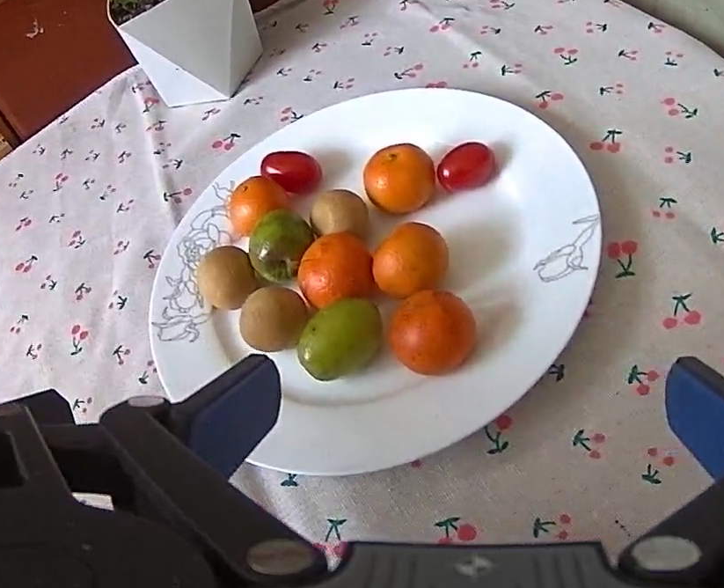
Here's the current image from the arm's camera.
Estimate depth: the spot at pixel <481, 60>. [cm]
~35.6 cm
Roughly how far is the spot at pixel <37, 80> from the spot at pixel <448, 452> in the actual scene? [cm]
~41.8 cm
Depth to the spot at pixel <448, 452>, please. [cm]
~23.3 cm
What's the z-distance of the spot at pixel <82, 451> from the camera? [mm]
~88 mm
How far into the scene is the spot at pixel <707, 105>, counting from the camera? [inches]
~10.9 in
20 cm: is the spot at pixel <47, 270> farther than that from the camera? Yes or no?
yes
